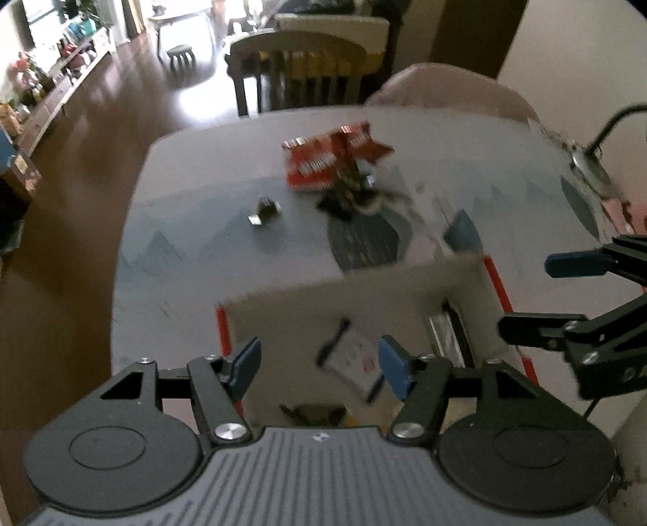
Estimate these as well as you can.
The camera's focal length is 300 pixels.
When the white packet near 352,360 and the wooden floor near 101,162 are compared by camera distance, the farther is the wooden floor.
When the open cardboard box near 343,299 and the spot at 207,465 are compared by camera distance, the farther is the open cardboard box near 343,299.
When the spot at 167,225 and the spot at 432,60 are compared by camera distance, the farther is the spot at 432,60.
When the spot at 113,346 and the spot at 178,433 are compared by camera distance, the farther is the spot at 113,346.
When the spot at 487,257 and the spot at 169,53 are compared by camera distance, the farther is the spot at 169,53.
